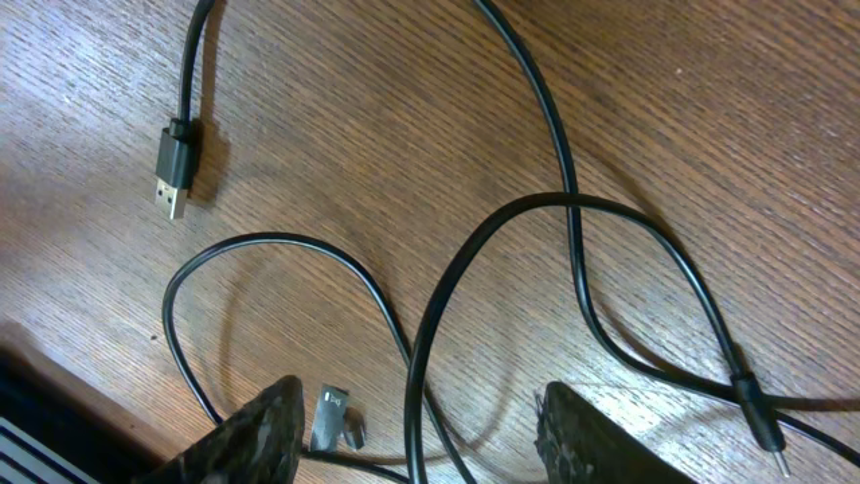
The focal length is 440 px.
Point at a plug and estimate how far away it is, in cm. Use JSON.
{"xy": [180, 140], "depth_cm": 14.7}
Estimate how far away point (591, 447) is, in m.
0.068
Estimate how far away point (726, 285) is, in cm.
12.6
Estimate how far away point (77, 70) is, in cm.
15.7
